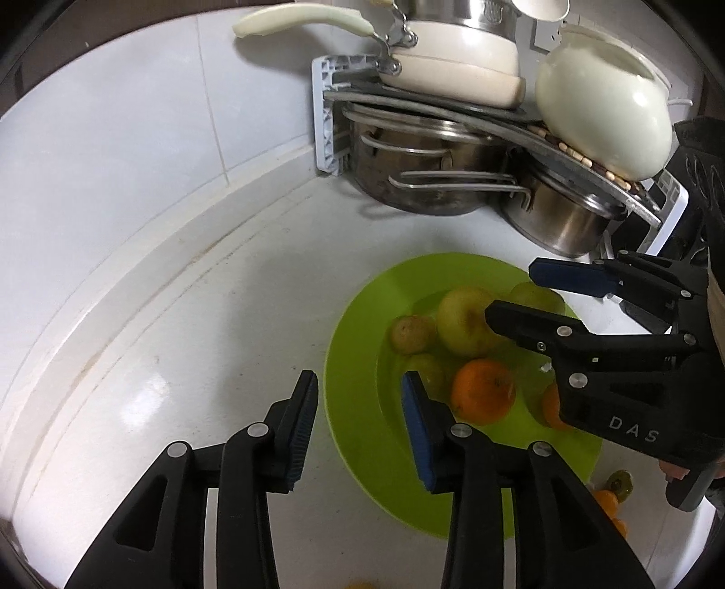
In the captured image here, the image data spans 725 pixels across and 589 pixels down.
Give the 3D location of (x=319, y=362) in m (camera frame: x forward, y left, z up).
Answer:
(0.193, 0.029, -0.039)

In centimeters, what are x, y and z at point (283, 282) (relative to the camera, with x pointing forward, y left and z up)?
(23.8, 6.7, 2.3)

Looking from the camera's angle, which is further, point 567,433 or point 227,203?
point 227,203

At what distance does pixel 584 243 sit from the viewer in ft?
0.820

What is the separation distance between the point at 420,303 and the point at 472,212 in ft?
0.582

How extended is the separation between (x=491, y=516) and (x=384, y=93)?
309mm

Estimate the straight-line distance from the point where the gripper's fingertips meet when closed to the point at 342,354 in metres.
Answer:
0.046

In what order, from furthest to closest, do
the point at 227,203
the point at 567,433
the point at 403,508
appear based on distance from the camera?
the point at 227,203 → the point at 567,433 → the point at 403,508

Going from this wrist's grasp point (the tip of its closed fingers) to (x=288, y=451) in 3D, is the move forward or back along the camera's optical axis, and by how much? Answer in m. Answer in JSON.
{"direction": "back", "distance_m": 0.059}

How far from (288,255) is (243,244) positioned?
5.6 cm

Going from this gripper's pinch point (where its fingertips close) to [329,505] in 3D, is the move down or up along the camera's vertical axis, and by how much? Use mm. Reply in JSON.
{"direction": "down", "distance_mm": 83}

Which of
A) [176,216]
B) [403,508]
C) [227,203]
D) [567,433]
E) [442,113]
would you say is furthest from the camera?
[227,203]

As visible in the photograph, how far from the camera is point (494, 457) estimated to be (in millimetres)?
63

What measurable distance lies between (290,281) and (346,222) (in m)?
0.097

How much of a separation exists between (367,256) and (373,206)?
8.7cm

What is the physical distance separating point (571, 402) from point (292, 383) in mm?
164

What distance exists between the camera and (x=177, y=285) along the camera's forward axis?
23.5 centimetres

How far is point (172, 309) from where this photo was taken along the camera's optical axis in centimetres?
21.7

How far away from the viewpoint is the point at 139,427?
15.0cm

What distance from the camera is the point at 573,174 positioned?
0.210 meters

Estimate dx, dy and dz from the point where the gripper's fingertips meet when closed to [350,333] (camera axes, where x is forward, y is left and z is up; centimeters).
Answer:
(5.4, 0.6, 1.8)

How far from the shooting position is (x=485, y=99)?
0.631ft

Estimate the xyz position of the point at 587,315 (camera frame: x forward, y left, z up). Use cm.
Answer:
(22.0, -23.9, -0.7)

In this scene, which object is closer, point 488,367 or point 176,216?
point 488,367

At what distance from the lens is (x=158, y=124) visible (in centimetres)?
15.3

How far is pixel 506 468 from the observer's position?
63mm
